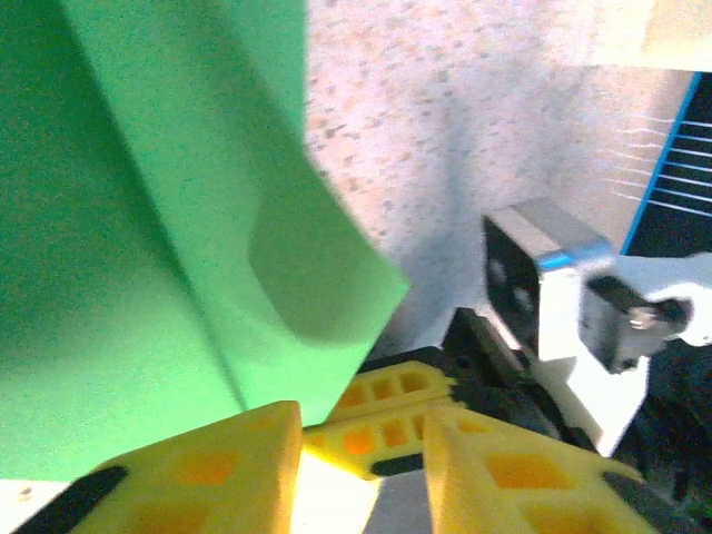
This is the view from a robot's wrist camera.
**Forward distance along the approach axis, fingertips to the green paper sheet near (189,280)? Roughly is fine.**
1 in

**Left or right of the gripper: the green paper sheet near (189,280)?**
left

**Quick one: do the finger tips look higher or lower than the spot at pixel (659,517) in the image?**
higher

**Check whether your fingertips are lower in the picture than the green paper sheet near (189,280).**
yes

